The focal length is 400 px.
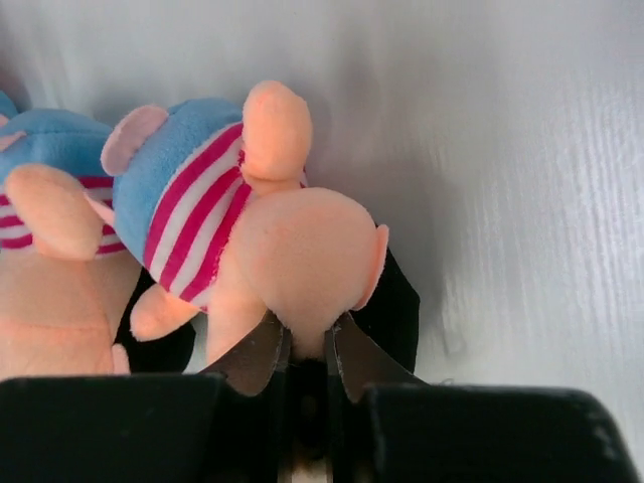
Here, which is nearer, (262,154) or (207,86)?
(262,154)

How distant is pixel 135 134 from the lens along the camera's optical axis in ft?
0.507

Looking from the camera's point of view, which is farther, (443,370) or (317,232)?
(443,370)

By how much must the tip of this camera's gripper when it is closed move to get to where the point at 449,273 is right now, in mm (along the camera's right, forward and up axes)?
(62, 31, 7)

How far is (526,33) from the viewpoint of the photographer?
14.5 centimetres

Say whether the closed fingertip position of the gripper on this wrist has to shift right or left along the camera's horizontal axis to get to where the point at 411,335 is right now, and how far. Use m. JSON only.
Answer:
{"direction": "right", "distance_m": 0.043}

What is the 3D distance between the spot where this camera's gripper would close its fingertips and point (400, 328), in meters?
0.048

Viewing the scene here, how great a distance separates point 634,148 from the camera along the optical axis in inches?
5.51

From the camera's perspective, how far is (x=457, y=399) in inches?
1.30

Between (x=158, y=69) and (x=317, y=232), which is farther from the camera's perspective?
(x=158, y=69)

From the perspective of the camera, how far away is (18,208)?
0.528 feet

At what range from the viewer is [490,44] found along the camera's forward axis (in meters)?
0.150

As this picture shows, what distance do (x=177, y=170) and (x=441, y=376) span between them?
0.154m

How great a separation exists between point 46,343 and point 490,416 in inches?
7.65

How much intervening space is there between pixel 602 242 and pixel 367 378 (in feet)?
0.427

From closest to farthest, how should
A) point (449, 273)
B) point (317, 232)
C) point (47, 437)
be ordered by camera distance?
point (47, 437) → point (317, 232) → point (449, 273)

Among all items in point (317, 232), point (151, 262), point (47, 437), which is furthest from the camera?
point (151, 262)

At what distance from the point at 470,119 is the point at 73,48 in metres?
0.243

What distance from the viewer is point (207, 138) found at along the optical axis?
14.7cm

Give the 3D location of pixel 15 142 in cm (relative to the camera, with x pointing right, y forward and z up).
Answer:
(-13.7, 17.4, 4.6)

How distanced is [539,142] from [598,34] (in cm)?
3.9

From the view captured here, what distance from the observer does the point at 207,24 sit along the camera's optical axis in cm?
20.0

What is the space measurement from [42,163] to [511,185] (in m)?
0.198

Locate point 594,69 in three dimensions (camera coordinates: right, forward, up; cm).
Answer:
(9.7, 13.9, 6.2)

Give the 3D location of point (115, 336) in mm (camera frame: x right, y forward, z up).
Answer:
(-97, 183, -43)

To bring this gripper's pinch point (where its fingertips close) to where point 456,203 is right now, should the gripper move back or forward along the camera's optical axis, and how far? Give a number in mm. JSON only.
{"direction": "forward", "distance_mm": 22}

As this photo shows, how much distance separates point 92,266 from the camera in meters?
0.184
